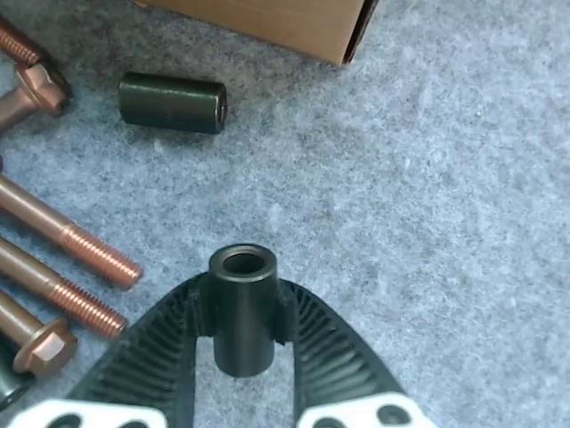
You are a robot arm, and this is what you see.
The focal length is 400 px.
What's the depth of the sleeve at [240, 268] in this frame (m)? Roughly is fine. It's roughly 0.12 metres from the lens.
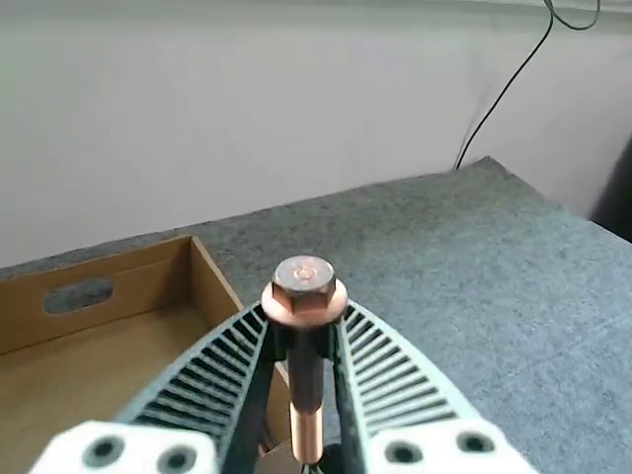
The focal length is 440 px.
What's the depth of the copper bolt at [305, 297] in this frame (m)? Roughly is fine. It's roughly 0.11 metres from the lens.
